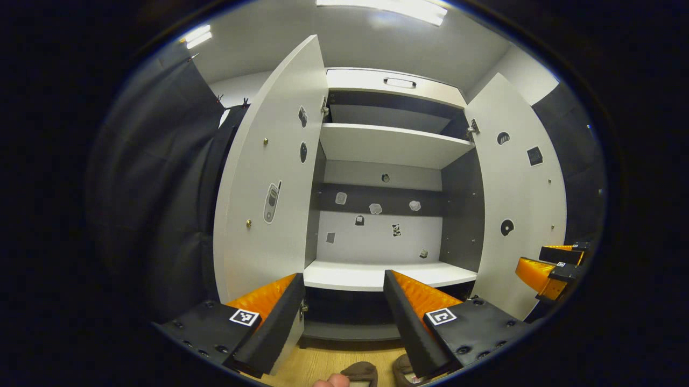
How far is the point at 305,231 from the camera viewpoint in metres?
0.353

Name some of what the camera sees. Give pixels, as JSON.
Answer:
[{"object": "wood floor", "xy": [323, 366]}]

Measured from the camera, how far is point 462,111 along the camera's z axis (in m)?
0.434

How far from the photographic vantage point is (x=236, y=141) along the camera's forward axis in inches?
4.87

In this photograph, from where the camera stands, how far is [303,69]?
0.710 feet

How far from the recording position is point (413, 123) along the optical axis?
60.7cm

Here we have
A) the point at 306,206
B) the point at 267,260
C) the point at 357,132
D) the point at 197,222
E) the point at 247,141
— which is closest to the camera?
the point at 247,141

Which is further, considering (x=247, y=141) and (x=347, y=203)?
(x=347, y=203)

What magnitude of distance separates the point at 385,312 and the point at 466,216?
1.501ft

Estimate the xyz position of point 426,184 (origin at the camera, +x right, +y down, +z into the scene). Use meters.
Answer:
(0.342, -0.052, 0.656)

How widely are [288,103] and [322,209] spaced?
503 millimetres

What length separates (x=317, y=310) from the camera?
447 mm

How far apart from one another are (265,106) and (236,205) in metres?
0.116

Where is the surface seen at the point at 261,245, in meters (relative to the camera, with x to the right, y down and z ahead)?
(-0.091, 0.062, 0.166)

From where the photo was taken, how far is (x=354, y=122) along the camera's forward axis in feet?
2.194

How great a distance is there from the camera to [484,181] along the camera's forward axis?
366 millimetres

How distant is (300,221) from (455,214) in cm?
53.5

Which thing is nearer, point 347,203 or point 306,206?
point 306,206
